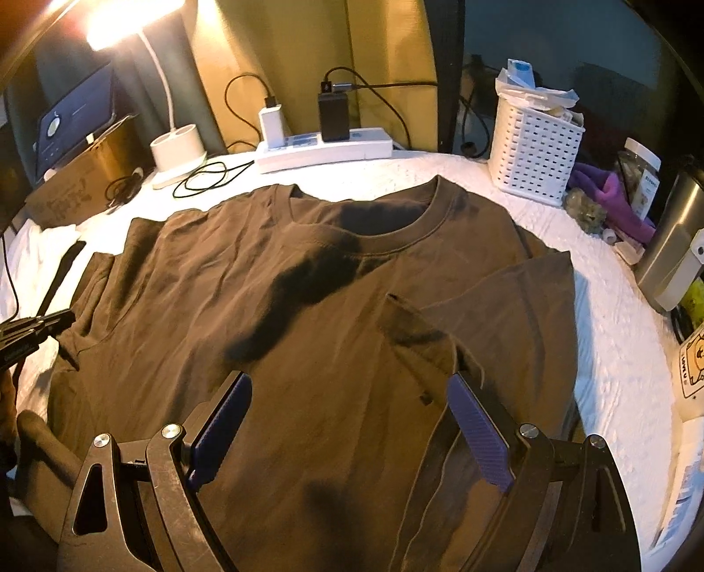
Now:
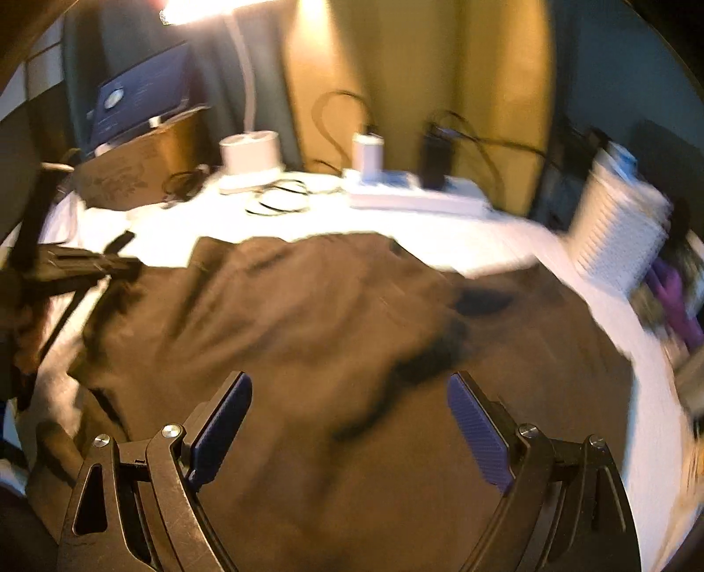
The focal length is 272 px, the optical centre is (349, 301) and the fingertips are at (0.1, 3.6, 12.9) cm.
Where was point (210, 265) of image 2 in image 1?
[142, 242]
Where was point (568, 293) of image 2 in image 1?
[489, 207]
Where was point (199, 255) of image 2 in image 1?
[134, 235]
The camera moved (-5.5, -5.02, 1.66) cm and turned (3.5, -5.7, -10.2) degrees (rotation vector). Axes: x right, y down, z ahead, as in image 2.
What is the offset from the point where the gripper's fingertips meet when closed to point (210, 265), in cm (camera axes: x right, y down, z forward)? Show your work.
Match in image 1: (142, 242)
Lens distortion: too large to triangulate
Depth: about 23.2 cm
Right of the camera: about -13.1 cm
Down from the camera: about -3.4 cm
Offset = (right, down, depth) - fingertips = (-13.1, -3.4, 23.2) - (0.1, 3.6, 12.9) = (-13.2, -7.0, 10.3) cm
Would closing now pinch that exact spot? no
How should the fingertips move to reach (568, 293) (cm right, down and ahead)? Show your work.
Match in image 1: (489, 207)
Lens distortion: too large to triangulate
Depth: about 20.8 cm
Right of the camera: about 22.2 cm
Down from the camera: about -0.8 cm
Offset = (right, down, depth) - fingertips = (22.2, -0.8, 20.8) - (0.1, 3.6, 12.9) = (22.1, -4.4, 7.9) cm
Would closing now pinch that exact spot? no
